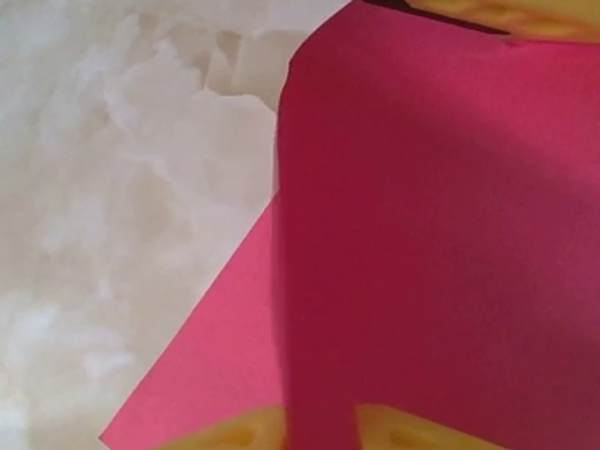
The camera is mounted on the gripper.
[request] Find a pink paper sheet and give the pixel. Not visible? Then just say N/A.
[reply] (485,219)
